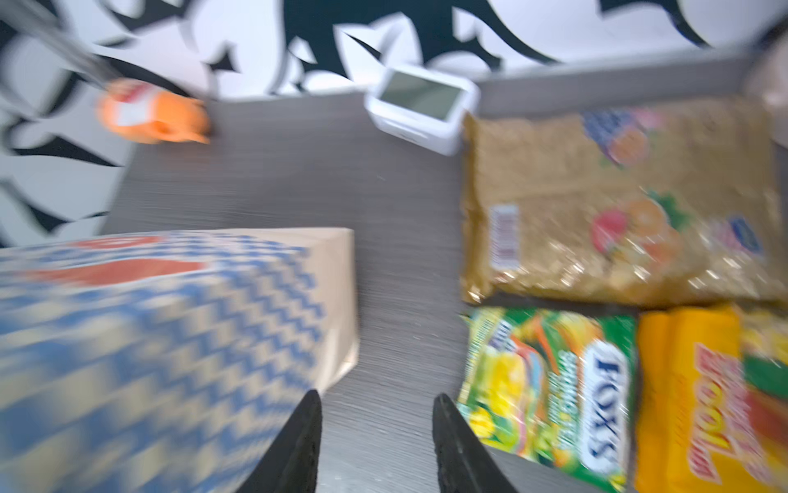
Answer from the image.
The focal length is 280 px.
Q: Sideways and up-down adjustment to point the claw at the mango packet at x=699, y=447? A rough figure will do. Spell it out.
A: nine inches right and four inches down
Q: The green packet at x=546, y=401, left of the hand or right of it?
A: right
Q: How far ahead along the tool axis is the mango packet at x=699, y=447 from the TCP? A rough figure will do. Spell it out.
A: two inches
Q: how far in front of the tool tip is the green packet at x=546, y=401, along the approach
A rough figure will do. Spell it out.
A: three inches
